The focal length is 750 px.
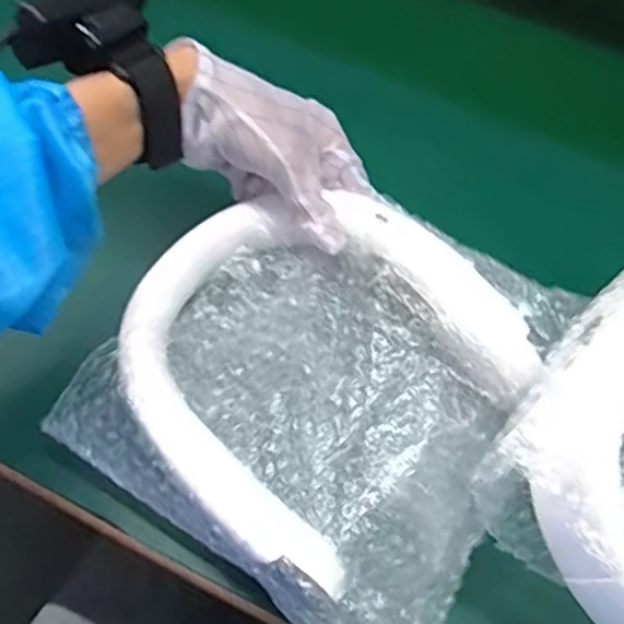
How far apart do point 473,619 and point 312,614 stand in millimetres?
102

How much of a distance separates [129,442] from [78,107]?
6.28 inches

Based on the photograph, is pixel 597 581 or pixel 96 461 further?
pixel 96 461

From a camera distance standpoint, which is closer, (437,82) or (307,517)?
(307,517)

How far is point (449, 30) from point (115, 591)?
0.525 m

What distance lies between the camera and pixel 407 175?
2.086 feet

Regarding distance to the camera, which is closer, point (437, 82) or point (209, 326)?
point (209, 326)

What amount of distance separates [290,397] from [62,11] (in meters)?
0.212

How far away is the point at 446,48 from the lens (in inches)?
24.19

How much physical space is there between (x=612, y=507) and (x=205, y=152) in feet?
0.885

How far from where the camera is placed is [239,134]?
1.302 feet

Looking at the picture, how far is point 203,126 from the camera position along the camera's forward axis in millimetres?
400

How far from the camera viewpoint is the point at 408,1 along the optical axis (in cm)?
61.3

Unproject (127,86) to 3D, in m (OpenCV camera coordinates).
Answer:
(-0.090, -0.109, 0.369)

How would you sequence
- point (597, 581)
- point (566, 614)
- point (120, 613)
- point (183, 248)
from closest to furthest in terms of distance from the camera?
point (597, 581) < point (566, 614) < point (183, 248) < point (120, 613)

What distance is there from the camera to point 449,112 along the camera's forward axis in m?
0.623

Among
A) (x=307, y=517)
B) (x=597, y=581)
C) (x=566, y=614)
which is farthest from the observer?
(x=566, y=614)

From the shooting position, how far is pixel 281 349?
1.340 ft

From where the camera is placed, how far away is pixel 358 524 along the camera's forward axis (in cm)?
33.9

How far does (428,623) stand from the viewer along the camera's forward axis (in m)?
0.349

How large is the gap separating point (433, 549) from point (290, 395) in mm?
103

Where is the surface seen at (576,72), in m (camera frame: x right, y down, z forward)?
(0.205, -0.185, 0.597)

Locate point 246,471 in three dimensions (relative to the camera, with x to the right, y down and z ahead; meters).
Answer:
(-0.031, 0.077, 0.355)
